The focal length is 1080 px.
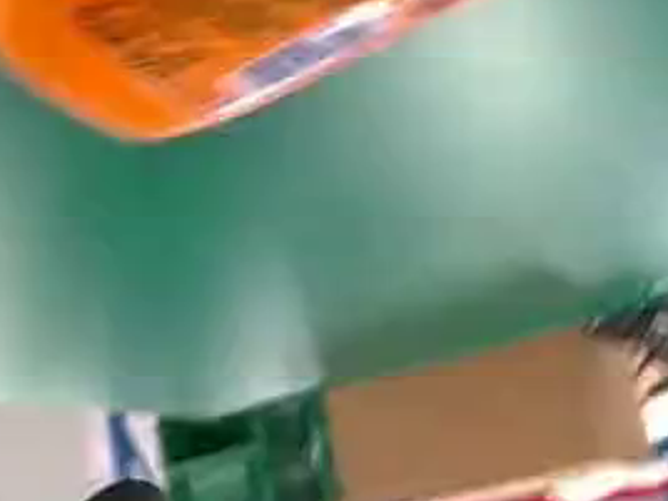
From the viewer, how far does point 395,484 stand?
833 millimetres

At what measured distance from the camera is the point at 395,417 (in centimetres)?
83.9

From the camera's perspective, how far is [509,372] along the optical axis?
0.81 meters

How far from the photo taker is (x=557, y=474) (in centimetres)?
78.8

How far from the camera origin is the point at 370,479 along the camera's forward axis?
841mm

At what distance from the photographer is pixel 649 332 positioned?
2.636 ft
